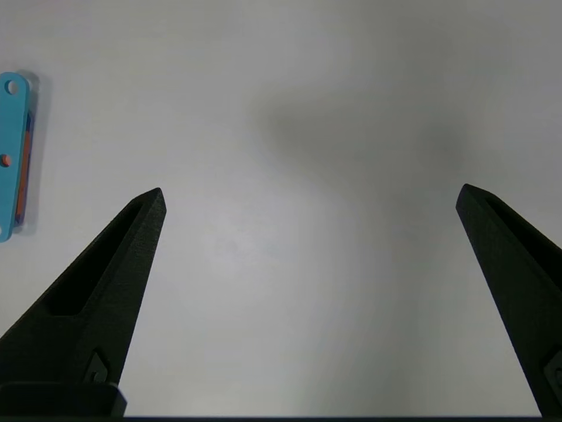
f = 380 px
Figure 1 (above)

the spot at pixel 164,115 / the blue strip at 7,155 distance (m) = 0.112
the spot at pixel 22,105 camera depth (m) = 0.257
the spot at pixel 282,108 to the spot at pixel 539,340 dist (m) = 0.212
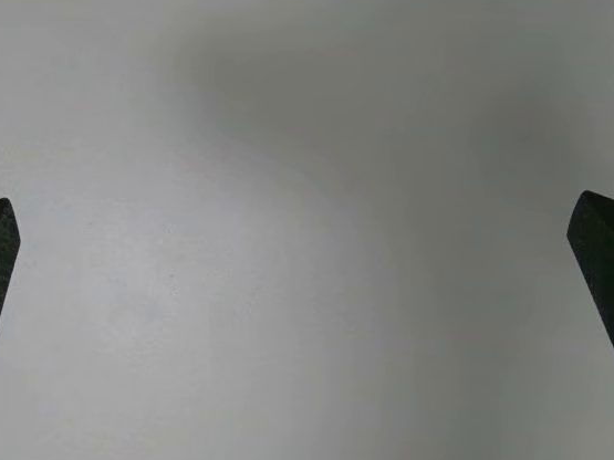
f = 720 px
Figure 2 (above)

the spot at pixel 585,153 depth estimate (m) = 0.270
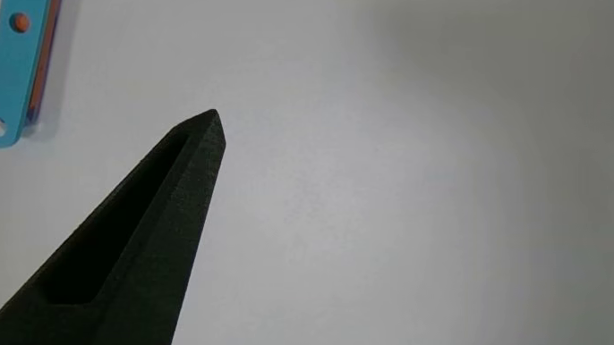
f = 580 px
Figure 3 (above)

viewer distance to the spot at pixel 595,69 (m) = 0.256
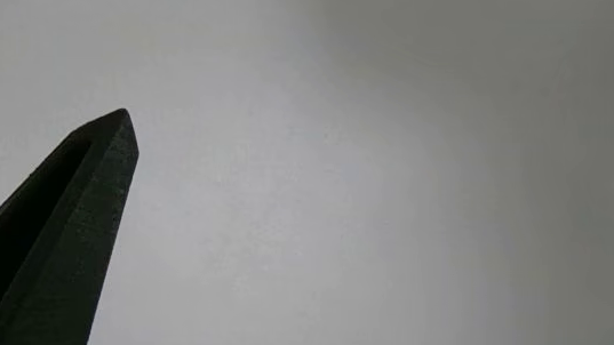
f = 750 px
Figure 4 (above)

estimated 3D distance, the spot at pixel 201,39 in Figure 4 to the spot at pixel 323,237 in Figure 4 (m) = 0.083
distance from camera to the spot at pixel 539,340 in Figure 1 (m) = 0.085
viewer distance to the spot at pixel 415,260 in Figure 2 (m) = 0.270
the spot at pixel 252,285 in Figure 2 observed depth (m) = 0.265
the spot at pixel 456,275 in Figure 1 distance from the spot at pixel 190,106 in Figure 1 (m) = 0.225
